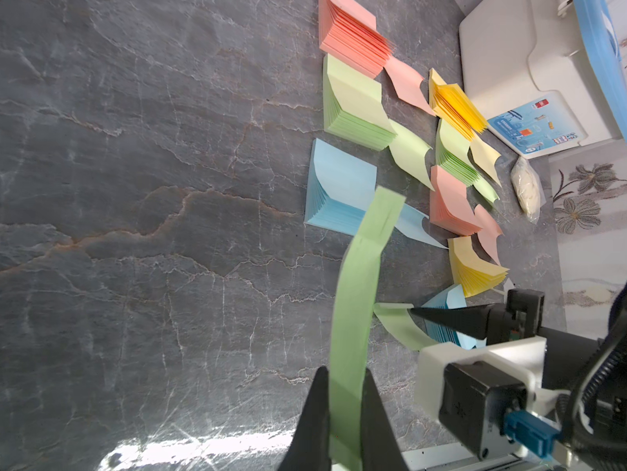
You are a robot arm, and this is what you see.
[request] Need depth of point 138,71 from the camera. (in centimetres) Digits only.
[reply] 18.1
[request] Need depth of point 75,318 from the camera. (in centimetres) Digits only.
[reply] 15.0
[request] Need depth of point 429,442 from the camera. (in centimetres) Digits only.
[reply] 26.8
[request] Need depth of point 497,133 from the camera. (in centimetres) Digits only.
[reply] 47.6
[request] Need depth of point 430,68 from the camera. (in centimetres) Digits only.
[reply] 38.1
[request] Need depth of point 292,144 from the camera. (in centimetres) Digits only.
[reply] 23.5
